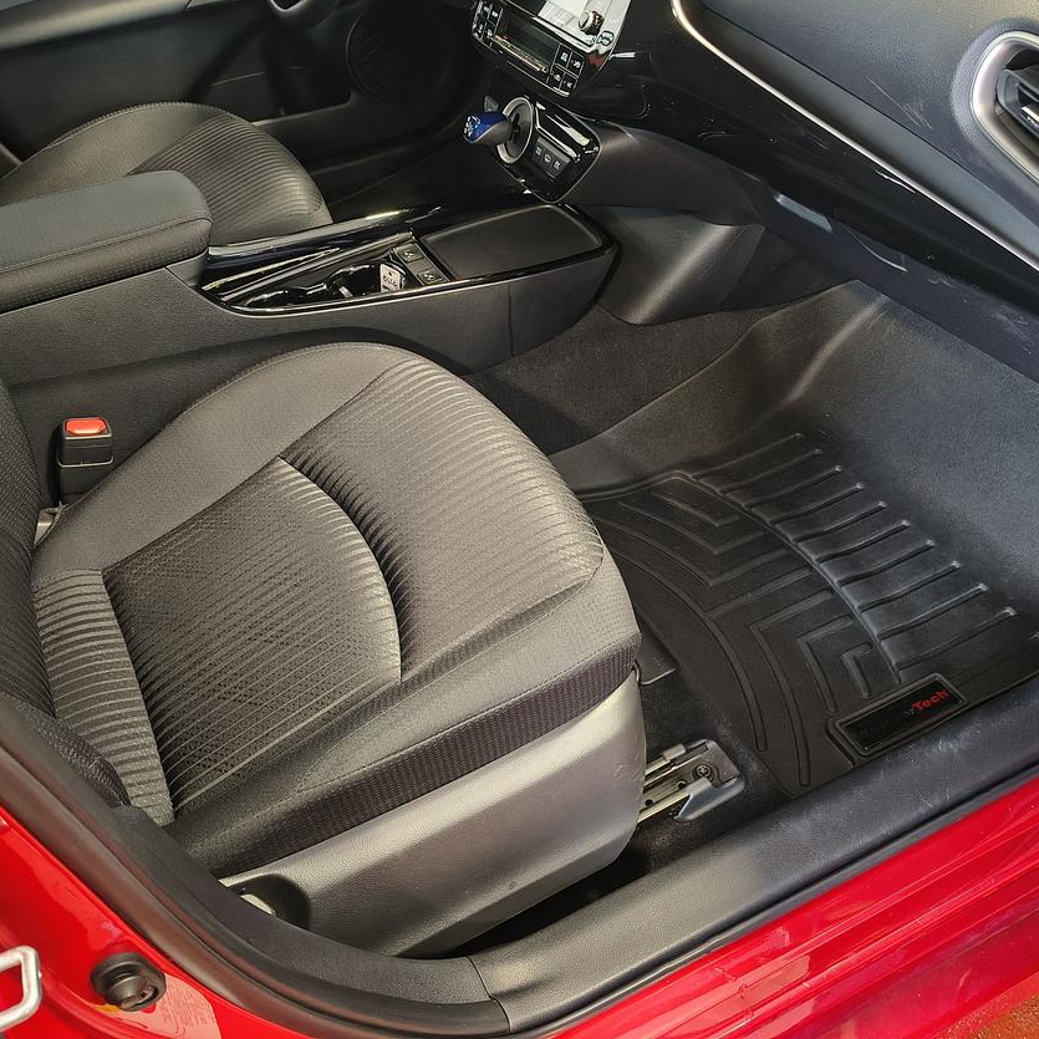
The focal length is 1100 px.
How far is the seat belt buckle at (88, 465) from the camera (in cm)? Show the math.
Edge pixels: (71, 418), (71, 502)
Actual size ≈ 7.9 cm
Size in pixels = 502 − 418 = 84 px
Distance from the camera = focal length × actual size / size in pixels = 1100 × 7.9 / 84 = 103.5 cm
